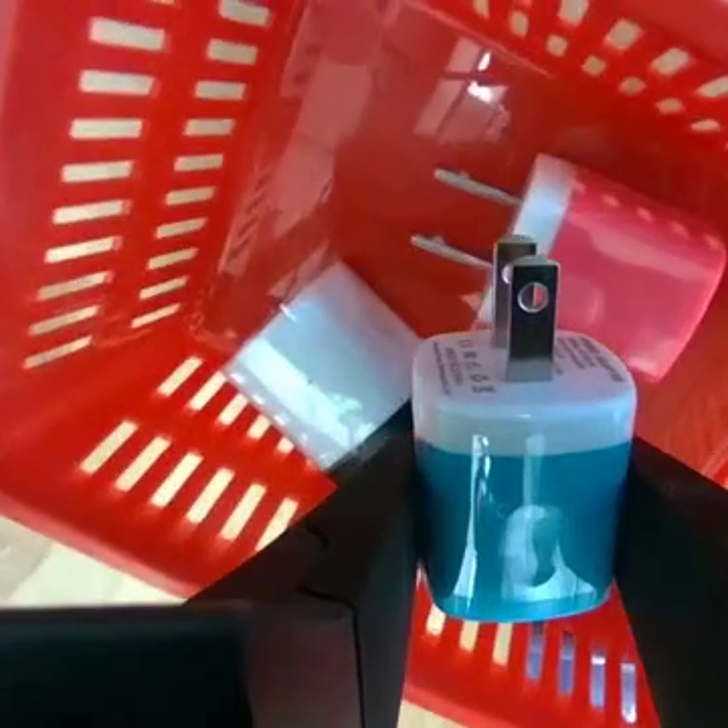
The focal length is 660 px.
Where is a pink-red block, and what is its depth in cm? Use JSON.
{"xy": [629, 263], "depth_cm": 11.0}
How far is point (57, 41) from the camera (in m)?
0.09
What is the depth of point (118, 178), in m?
0.11
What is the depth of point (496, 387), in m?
0.09
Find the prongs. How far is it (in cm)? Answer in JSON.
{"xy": [524, 314], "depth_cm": 9.3}
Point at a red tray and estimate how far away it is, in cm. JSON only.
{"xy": [122, 241], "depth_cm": 11.8}
